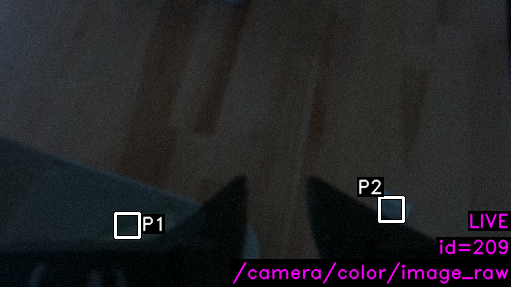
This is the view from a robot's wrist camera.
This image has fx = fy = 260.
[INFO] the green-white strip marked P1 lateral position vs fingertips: left: 0.12 metres
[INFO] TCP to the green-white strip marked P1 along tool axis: 0.08 metres
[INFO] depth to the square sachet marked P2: 0.24 metres
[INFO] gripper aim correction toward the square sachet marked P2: right: 0.12 metres, down: 0.09 metres
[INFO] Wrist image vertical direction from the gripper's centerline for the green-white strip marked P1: down
